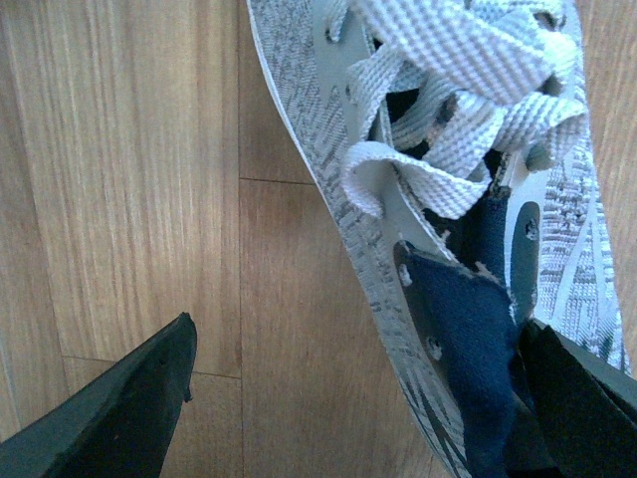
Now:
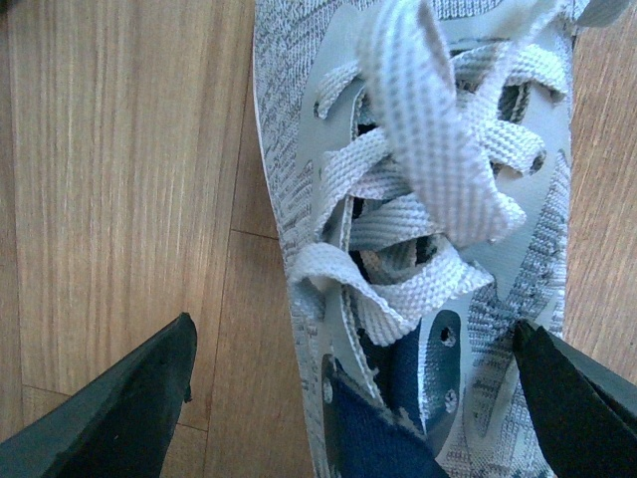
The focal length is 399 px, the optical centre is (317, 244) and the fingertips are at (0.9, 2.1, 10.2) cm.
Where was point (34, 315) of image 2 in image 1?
[64, 287]
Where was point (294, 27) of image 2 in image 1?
out of view
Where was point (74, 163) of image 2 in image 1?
[81, 133]
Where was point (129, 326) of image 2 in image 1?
[155, 286]
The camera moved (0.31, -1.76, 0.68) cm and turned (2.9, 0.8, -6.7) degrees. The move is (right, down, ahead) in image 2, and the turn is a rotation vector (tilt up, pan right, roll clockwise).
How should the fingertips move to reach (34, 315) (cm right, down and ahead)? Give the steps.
In image 1: (64, 287)
Lens distortion: small
Corrected for the turn = (64, 287) rotated by (-2.9, -0.8, 6.7) degrees = (50, 277)
Disparity in y = 277 - 315 = -38 px
Pixels from centre = 277 - 244 = 33 px
Depth = (focal length × move down - pixels from centre × move ahead) / disparity = (399 × (-1.76) - 33 × 0.68) / (-38) = (-702.24 - 22.44) / (-38) = -724.68 / (-38) = 19.1 cm
Right of the camera ≈ -13.8 cm
Down from the camera ≈ 3.4 cm
From the fingertips = (right, down, depth) - fingertips = (-13.8, 3.4, 19.1) - (0.9, 2.1, 10.2) = (-14.7, 1.3, 8.9) cm
Would the fingertips close on that exact spot? no
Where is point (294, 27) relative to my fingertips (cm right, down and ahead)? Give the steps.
In image 1: out of view, so can't triangulate
Depth ≈ 9.8 cm
Right of the camera = (x - centre x) × depth / focal length = (294 - 317) × 9.8 / 399 = -0.6 cm
Down from the camera = (y - centre y) × depth / focal length = (27 - 244) × 9.8 / 399 = -5.3 cm
From the fingertips = (right, down, depth) - fingertips = (-0.6, -5.3, 9.8) - (0.9, 2.1, 10.2) = (-1.5, -7.4, -0.4) cm
Would the fingertips close on that exact spot? no
